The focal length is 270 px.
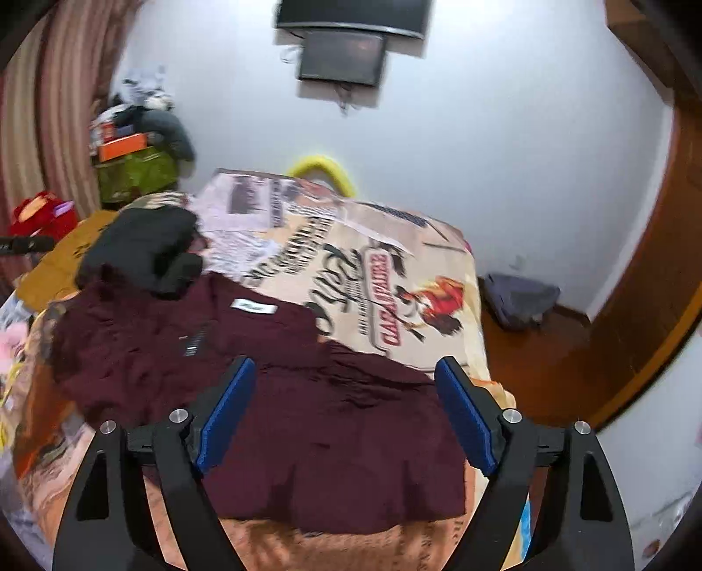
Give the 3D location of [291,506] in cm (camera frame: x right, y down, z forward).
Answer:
(-4.9, 19.4, 19.1)

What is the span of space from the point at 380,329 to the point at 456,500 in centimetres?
30.0

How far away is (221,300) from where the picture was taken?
0.372 m

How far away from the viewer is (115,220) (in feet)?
1.383

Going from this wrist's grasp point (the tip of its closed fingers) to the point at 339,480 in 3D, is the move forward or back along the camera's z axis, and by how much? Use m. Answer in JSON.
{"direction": "forward", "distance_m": 0.094}

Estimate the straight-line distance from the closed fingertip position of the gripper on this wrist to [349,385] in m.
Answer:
0.191

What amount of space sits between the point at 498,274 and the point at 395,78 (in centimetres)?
115.7

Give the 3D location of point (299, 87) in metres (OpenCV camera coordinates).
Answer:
(-0.230, -1.053, 1.081)

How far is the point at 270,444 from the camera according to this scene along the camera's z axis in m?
0.255

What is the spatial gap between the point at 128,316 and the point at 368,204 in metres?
0.612

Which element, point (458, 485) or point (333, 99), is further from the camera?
point (333, 99)

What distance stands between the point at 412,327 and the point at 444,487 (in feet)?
1.036

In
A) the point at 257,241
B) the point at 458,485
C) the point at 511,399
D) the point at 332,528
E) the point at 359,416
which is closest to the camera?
the point at 332,528

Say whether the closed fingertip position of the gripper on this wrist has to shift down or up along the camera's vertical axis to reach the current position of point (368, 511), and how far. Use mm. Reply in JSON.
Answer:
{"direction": "down", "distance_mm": 158}

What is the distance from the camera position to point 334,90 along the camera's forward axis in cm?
107.0

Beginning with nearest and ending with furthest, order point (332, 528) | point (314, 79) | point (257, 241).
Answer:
point (332, 528) < point (257, 241) < point (314, 79)

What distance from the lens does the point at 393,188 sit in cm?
134.7

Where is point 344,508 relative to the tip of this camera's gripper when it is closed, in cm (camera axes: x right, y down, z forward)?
(-0.1, 15.6, 6.0)

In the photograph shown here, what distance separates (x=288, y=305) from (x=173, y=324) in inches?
6.67

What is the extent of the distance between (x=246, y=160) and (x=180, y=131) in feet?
1.579

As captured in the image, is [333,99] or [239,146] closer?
[333,99]

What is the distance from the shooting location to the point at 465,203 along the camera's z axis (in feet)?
4.268

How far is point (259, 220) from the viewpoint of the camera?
0.625 m

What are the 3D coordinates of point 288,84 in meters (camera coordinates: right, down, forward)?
(-0.286, -1.080, 1.075)

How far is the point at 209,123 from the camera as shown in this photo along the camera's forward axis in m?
1.253

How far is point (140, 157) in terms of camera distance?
1.078 m

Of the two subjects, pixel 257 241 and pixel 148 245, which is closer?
pixel 148 245
